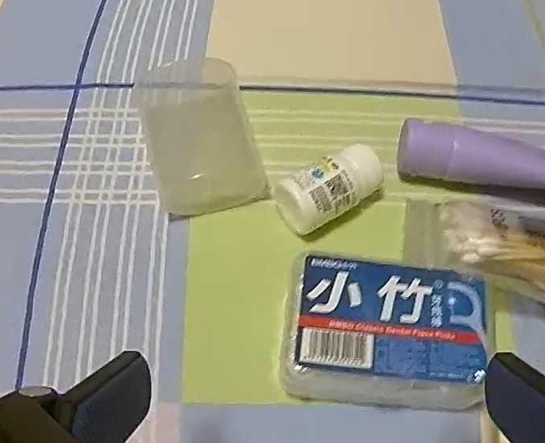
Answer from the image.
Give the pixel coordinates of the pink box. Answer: pink box not found
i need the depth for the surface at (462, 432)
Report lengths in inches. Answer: around 9.1 inches
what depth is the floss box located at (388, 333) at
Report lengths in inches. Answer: around 8.8 inches
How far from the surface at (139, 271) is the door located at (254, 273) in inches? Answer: no door in this image
